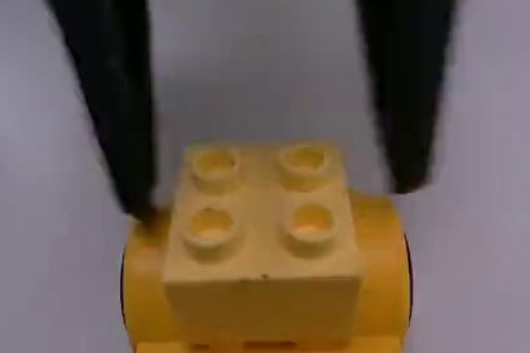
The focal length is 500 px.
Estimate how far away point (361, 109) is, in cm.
17.5
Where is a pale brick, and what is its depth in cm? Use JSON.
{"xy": [264, 296], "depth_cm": 8.1}
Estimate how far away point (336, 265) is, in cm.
8.1
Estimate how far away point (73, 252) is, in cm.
13.7
